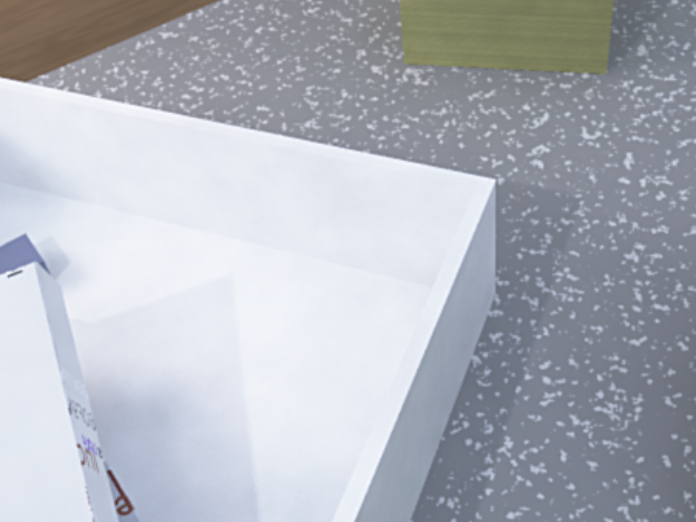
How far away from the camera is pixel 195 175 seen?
49.0cm

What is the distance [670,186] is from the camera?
0.515 m

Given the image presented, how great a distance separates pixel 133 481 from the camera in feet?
1.421

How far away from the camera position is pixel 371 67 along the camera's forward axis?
0.600 m

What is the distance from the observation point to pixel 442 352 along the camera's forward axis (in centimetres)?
40.1

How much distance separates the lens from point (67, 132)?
50.3 cm

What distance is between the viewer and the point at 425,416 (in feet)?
1.302

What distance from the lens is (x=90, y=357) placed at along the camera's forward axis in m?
0.477
